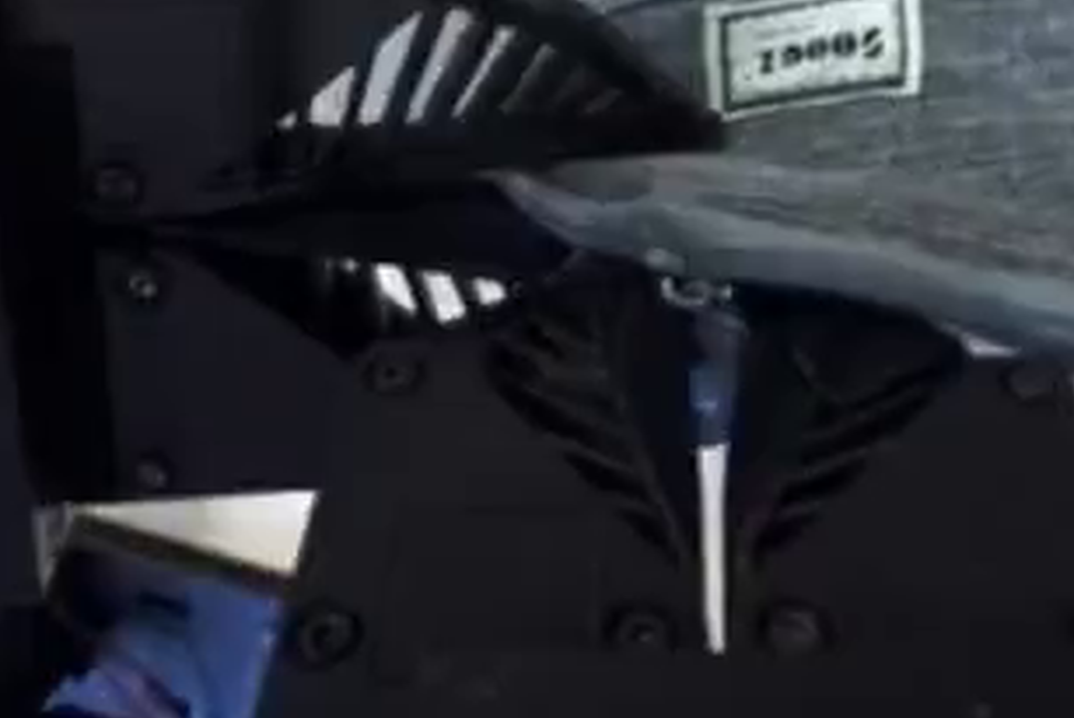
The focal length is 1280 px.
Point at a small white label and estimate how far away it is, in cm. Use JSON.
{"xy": [809, 47], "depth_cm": 21.0}
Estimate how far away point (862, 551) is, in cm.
12.4
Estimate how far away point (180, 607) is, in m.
0.359
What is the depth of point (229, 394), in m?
0.180
